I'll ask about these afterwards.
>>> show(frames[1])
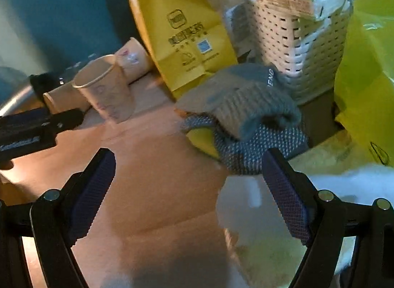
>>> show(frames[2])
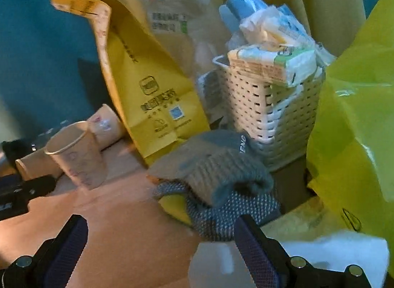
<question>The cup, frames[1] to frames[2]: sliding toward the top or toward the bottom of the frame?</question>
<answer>toward the bottom</answer>
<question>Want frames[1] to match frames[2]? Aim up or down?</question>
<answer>up</answer>
